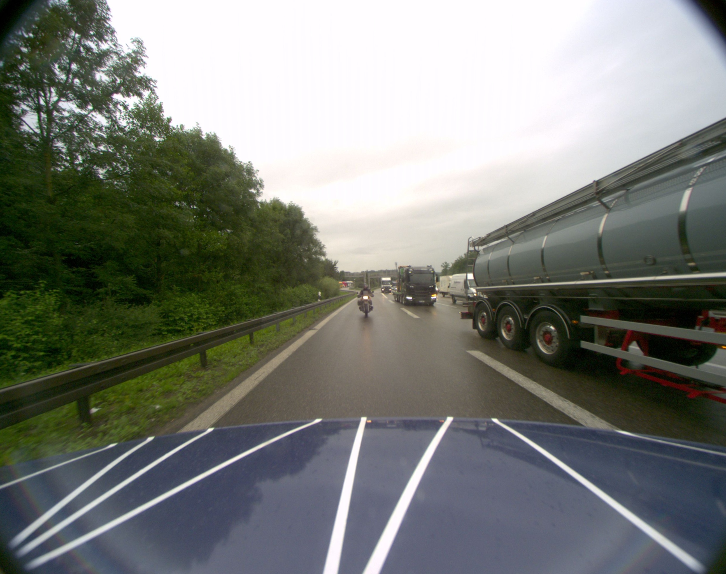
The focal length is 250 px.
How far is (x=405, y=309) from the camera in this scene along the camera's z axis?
1792 cm

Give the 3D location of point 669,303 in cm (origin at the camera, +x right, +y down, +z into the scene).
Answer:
(388, 18, 324)

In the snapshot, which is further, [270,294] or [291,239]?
[291,239]

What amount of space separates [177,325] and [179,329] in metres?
0.19

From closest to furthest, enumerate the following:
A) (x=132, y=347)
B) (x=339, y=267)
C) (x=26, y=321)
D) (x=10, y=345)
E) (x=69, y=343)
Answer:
(x=10, y=345) < (x=26, y=321) < (x=69, y=343) < (x=132, y=347) < (x=339, y=267)

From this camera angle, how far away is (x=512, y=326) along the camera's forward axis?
5890 millimetres

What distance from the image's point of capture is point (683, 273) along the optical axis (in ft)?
9.65

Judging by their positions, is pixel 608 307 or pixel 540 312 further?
pixel 540 312

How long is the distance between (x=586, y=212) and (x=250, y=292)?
56.2 feet

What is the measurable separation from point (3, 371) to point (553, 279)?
11.8m

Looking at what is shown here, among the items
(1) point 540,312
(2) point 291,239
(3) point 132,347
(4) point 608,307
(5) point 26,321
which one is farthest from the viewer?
(2) point 291,239

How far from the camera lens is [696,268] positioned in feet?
9.21

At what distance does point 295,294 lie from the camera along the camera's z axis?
30.1 m

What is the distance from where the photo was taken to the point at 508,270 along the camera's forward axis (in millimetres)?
6308

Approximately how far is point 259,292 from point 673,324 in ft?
62.1

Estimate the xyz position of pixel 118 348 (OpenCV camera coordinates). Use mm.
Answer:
(-7570, 1817, 7863)

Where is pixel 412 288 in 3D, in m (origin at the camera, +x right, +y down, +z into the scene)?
(3.87, -0.09, 20.27)

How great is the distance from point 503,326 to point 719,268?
3757 mm

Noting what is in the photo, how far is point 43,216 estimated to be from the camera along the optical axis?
6.75 meters

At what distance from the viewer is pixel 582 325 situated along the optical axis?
4.60 m

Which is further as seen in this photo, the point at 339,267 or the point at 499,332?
the point at 339,267

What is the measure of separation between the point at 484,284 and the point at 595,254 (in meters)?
3.88

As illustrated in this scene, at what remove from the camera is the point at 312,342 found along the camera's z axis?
7.89 metres
